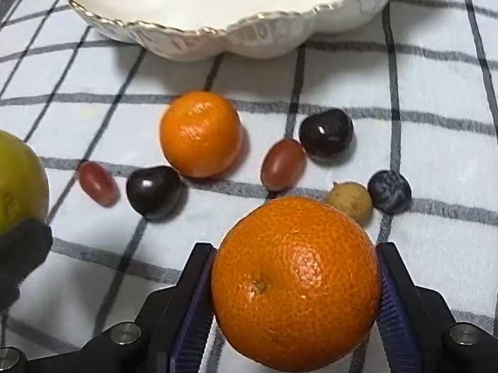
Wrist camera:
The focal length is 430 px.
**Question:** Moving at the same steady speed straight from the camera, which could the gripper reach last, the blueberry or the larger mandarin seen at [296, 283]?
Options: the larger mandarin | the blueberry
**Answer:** the blueberry

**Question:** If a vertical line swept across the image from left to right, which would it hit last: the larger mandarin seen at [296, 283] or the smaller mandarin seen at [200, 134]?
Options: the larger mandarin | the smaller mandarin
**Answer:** the larger mandarin

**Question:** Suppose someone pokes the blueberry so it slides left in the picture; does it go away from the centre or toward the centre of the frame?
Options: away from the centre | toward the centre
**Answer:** toward the centre

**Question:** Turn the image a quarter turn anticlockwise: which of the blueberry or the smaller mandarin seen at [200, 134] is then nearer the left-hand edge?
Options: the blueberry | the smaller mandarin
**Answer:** the smaller mandarin

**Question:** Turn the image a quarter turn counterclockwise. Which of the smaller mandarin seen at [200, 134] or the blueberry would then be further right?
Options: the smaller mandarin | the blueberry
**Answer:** the blueberry

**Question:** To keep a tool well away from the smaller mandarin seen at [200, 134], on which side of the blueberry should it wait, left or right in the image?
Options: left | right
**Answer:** right

